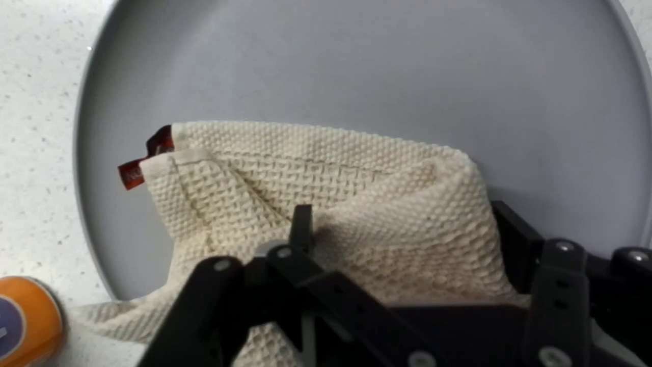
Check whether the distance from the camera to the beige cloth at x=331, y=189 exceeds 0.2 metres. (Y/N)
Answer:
N
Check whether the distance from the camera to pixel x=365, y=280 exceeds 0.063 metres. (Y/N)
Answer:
Y
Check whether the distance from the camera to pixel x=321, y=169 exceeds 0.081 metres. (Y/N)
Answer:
Y
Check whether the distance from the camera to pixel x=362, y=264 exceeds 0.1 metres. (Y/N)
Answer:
Y
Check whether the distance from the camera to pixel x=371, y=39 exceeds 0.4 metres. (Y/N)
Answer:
N
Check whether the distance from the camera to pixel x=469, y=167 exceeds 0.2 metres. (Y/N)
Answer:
N
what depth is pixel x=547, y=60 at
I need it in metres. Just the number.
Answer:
0.164
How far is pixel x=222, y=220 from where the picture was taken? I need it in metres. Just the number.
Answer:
0.168
